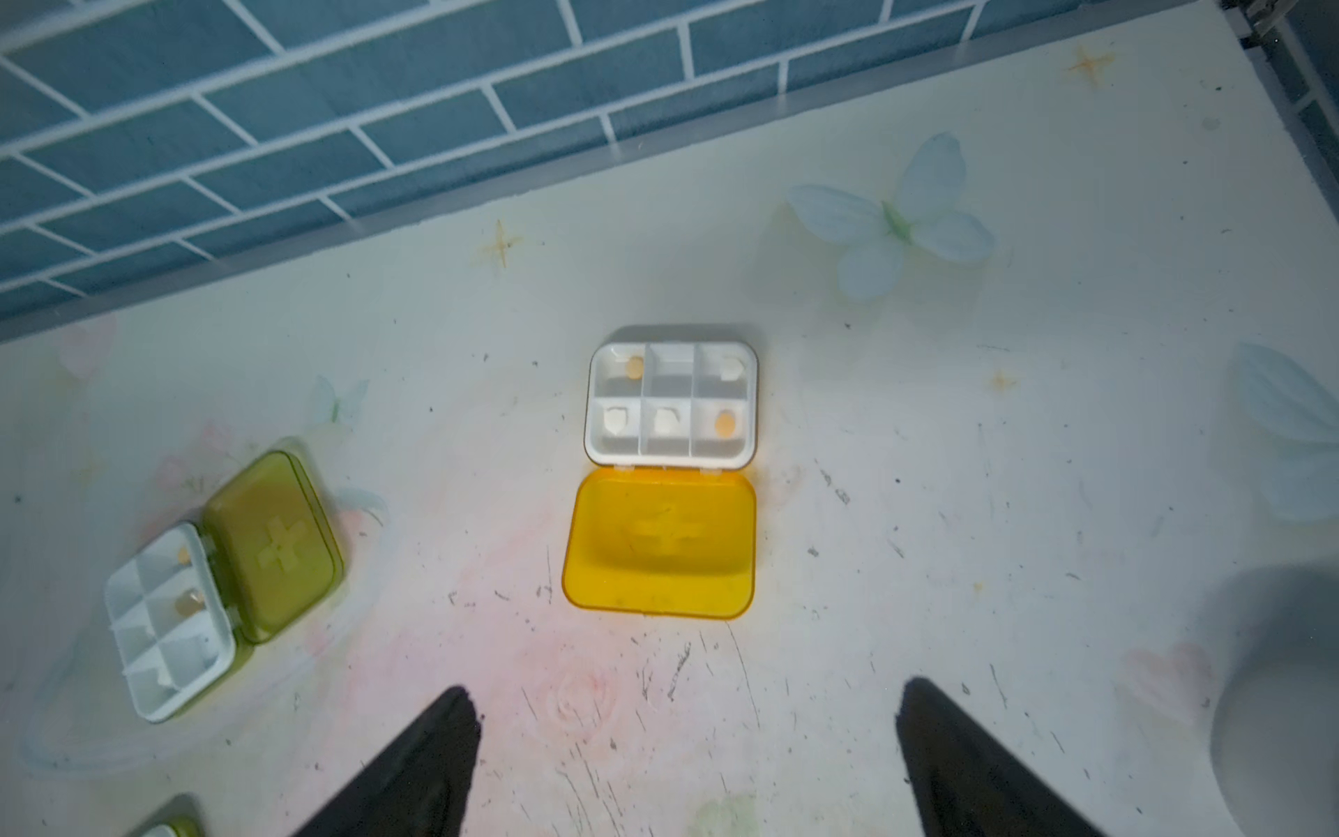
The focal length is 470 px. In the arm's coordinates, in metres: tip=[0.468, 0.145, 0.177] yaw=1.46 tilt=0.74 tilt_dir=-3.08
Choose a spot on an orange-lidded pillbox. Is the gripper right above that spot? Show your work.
Orange-lidded pillbox: at (665, 470)
Where the gripper would land: (723, 622)
Offset right in the image ≈ -0.032 m
Offset up in the image ≈ 0.074 m
Image right, in the arm's axes = (cos(yaw), sin(yaw)) = (cos(1.46), sin(1.46)) = (0.111, 0.994)
Image up, in the arm's axes = (-sin(yaw), cos(yaw)) = (-0.994, 0.111)
Move = offset right × image right + offset up × image up = -0.032 × (0.111, 0.994) + 0.074 × (-0.994, 0.111) = (-0.077, -0.024) m
Target = tip + move = (0.468, 0.145) + (-0.077, -0.024) = (0.391, 0.121) m
Length of the move = √((-0.077)² + (-0.024)²) = 0.081 m
Lined up (within 0.02 m)? 0.081 ≥ 0.02, so no
